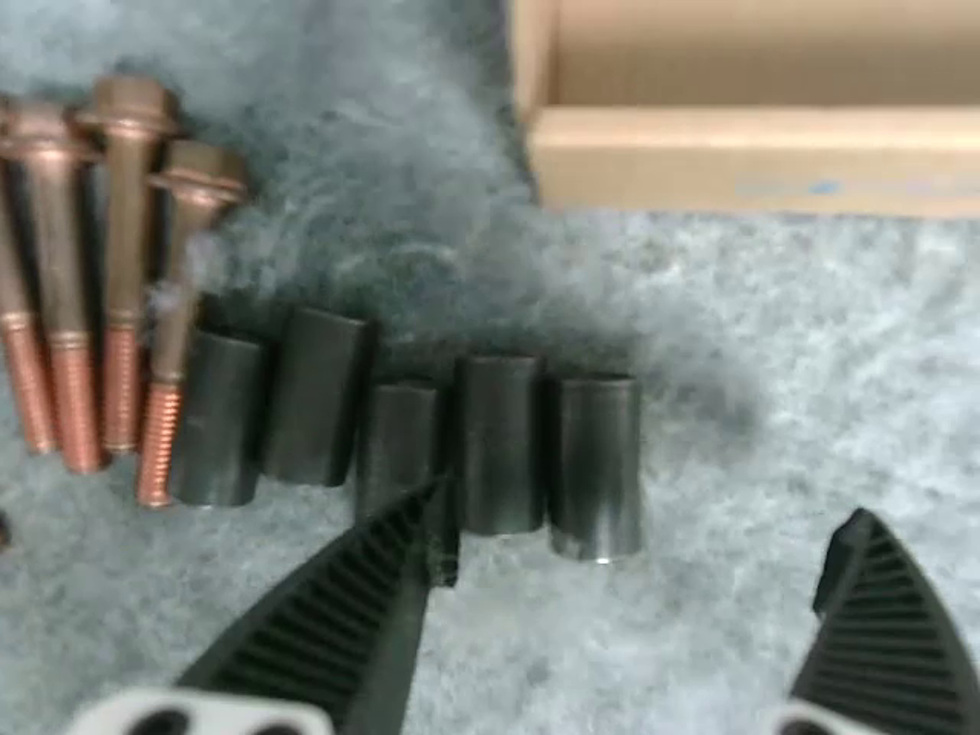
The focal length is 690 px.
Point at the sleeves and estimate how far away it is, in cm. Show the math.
Position in the image: (498, 444)
Edges: (499, 356), (499, 533)
Apparent size = 533 - 356 = 177 px
Physical size: about 3.2 cm
Distance = focal length * physical size / apparent size = 690 * 3.2 / 177 = 12.5 cm
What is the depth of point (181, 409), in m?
0.132
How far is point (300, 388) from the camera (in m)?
0.128
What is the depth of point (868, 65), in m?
0.129
